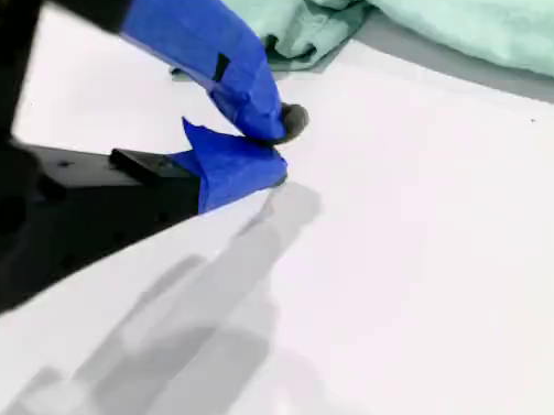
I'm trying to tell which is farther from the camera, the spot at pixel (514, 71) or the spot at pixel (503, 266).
spot at pixel (514, 71)
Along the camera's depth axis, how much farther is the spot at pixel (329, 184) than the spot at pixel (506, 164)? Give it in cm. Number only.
2.1
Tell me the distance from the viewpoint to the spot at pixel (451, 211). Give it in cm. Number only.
11.0
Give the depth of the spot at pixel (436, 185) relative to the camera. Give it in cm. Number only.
11.6
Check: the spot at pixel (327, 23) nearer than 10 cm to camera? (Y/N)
N
